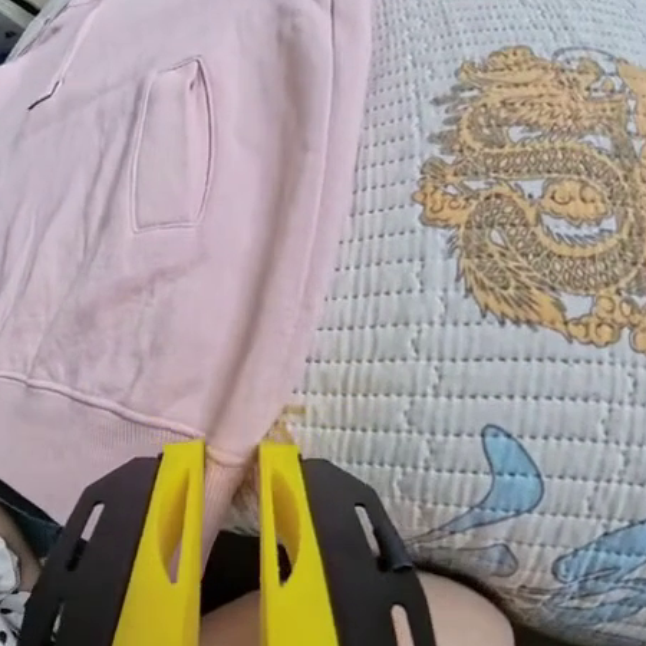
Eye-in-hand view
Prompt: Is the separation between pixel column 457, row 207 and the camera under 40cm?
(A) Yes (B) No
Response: A

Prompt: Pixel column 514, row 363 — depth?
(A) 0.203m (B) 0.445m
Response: A

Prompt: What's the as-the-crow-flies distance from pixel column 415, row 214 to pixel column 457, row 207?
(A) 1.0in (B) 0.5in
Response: A

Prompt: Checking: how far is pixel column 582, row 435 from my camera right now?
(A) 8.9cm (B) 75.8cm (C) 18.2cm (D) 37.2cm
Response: C

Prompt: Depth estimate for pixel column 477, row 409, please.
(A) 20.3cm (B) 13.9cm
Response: A

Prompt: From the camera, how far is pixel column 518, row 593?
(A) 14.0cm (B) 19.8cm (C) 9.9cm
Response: B

